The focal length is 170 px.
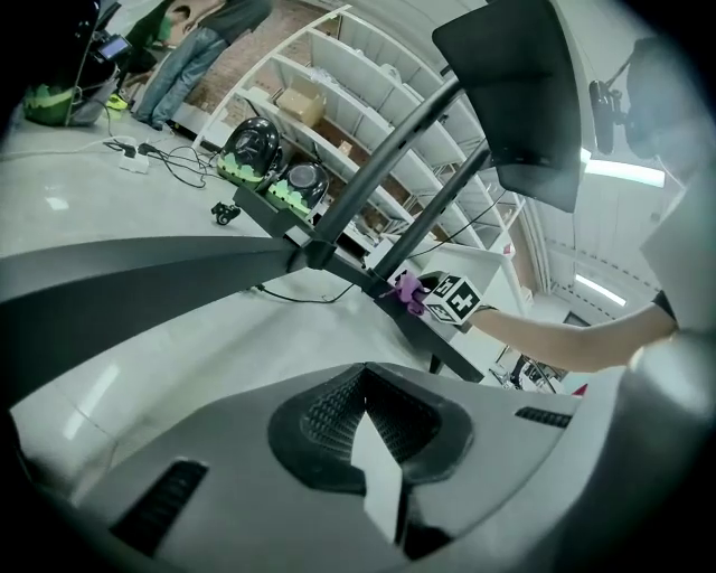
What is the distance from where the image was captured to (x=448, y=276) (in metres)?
0.32

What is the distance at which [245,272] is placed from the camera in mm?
141

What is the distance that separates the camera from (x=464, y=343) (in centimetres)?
48.4

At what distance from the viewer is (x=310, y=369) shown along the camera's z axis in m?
0.23

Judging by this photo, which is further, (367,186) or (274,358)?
(367,186)

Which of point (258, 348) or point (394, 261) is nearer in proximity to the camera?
point (258, 348)

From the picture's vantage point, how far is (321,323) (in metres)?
0.34

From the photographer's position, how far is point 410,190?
1845 mm

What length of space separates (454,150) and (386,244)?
1.18 m

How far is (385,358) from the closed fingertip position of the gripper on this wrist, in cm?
32.2

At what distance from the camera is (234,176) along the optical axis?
2.399 ft

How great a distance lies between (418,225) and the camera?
408mm

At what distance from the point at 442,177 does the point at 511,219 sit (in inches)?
40.40

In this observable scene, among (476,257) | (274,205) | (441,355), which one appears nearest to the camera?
(441,355)

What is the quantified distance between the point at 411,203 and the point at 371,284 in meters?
1.85

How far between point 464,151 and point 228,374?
2647mm

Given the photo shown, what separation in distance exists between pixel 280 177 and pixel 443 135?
55.71 inches

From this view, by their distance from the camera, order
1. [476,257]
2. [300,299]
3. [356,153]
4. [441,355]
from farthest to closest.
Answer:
[356,153] → [476,257] → [441,355] → [300,299]

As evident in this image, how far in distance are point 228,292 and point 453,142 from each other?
190.4 cm

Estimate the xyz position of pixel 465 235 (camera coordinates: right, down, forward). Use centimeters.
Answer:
(124.7, -56.9, 178.7)

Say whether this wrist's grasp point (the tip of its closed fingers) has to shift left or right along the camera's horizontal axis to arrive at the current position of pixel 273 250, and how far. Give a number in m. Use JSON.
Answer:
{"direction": "left", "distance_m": 0.100}

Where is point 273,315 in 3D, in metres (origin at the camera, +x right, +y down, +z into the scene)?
(-0.147, 0.053, 0.266)

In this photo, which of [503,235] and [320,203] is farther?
[503,235]

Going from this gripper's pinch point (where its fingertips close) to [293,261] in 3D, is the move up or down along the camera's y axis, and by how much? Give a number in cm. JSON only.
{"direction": "up", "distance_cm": 8.4}

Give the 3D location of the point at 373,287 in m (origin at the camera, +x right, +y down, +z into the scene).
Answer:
(0.033, 0.009, 0.441)

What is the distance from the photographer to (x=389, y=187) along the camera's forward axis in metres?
1.84

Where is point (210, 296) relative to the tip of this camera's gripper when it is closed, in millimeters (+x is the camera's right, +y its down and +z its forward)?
(-128, -43, 1)
